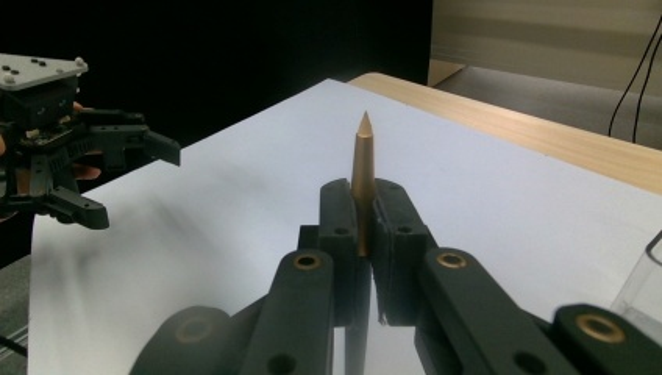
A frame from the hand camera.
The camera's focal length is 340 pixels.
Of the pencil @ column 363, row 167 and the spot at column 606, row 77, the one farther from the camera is the spot at column 606, row 77.
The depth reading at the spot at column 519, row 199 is 32cm.
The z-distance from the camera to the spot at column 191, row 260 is 34cm.
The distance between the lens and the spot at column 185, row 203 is 41cm.
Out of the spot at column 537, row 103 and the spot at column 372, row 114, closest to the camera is the spot at column 372, row 114.
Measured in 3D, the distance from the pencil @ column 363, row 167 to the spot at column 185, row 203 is 37cm.
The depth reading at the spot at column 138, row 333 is 28cm.
